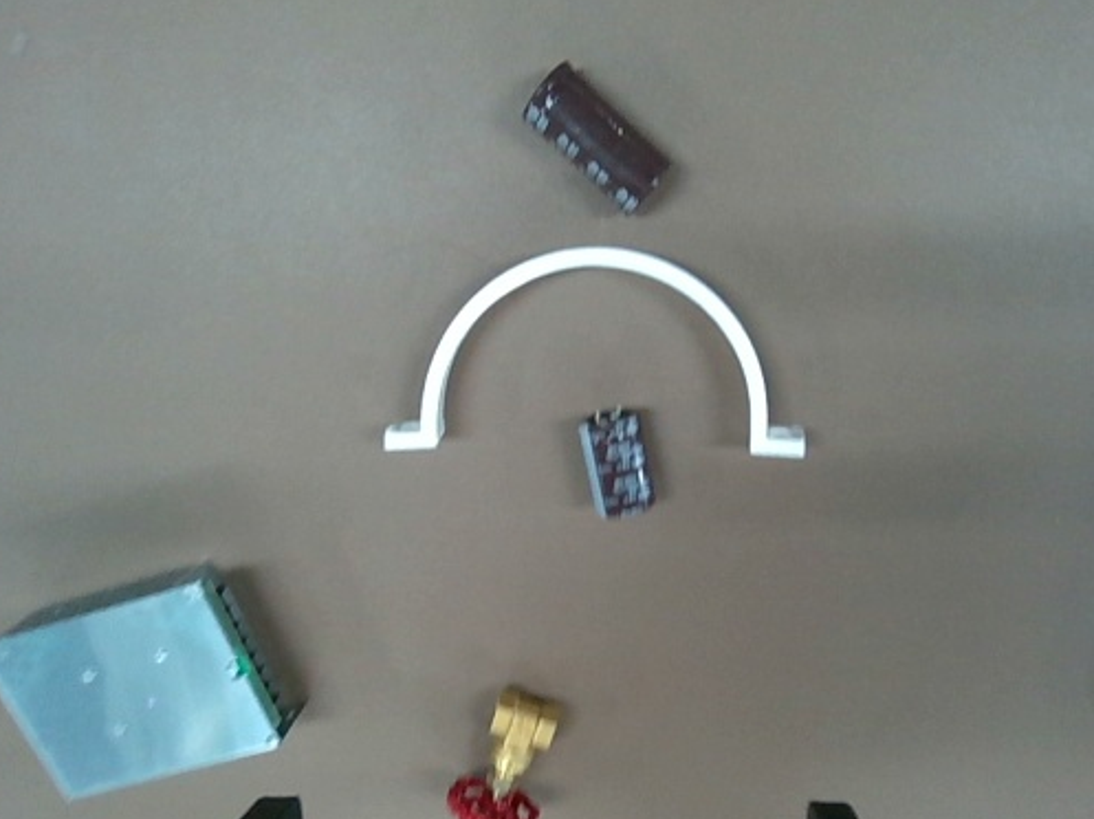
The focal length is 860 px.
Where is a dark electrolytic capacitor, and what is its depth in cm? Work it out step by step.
Position in the image: (569, 113)
Edges: (539, 85), (653, 192)
Span in the image = √((653 - 539)² + (192 - 85)²) = 156 px
Physical span ≈ 6.3 cm
Distance from the camera = focal length × physical span / span in the image = 860 × 6.3 / 156 = 34.7 cm
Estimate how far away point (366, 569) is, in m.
0.451
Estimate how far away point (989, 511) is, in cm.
43.3
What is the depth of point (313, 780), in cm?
49.9
